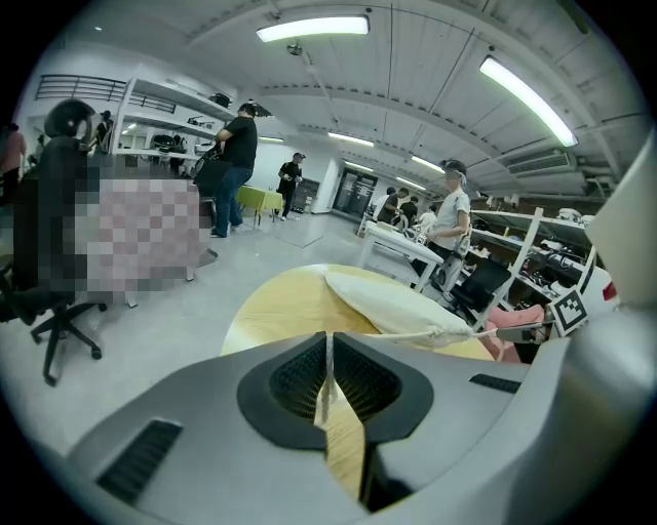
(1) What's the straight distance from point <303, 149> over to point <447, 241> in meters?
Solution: The distance is about 5.63 m.
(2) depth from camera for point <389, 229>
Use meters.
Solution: 1.44 m from the camera.
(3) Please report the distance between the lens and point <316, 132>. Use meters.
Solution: Approximately 4.15 m.
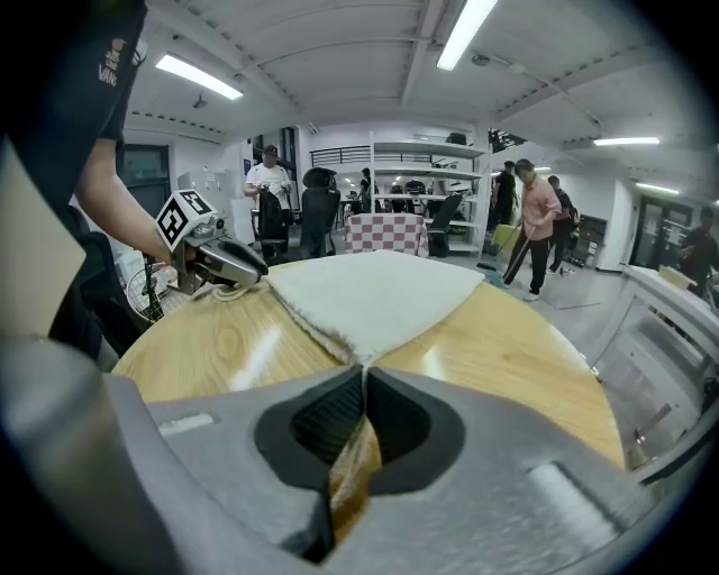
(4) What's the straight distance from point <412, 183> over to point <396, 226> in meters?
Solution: The distance is about 1.79 m.
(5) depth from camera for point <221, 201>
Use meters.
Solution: 2.55 m from the camera.
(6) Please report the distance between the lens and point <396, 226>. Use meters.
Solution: Approximately 1.35 m.
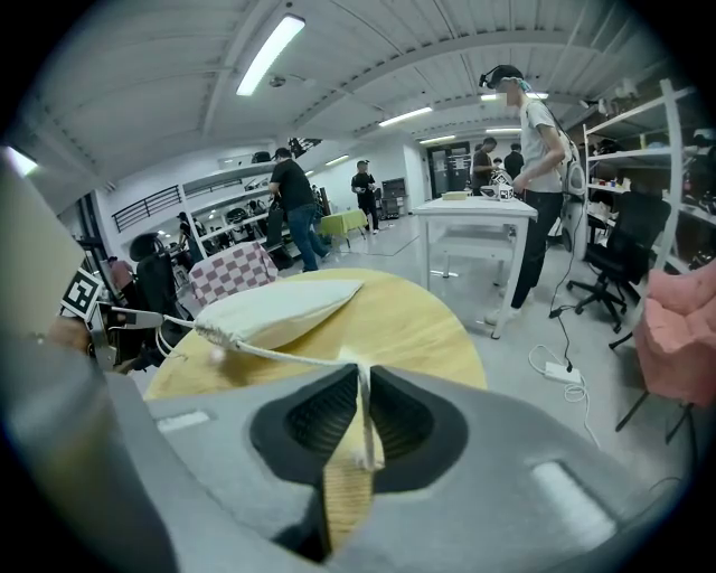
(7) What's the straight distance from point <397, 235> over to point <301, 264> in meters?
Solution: The distance is about 2.02 m.
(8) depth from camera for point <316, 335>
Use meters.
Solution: 0.27 m from the camera.
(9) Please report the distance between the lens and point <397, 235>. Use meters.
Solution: Approximately 3.44 m.
